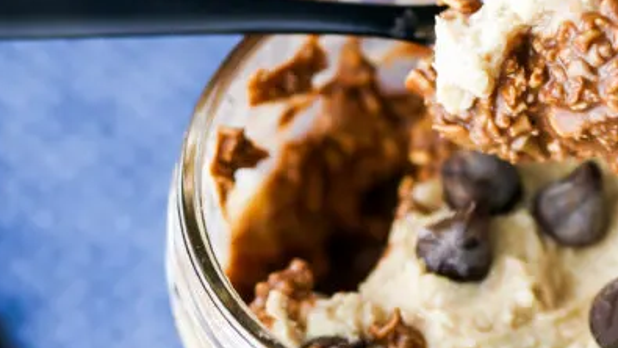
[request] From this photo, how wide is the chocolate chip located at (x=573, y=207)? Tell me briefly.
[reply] About 0.4 inches, judging by the image.
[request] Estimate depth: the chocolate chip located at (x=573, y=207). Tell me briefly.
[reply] About 15.6 inches.
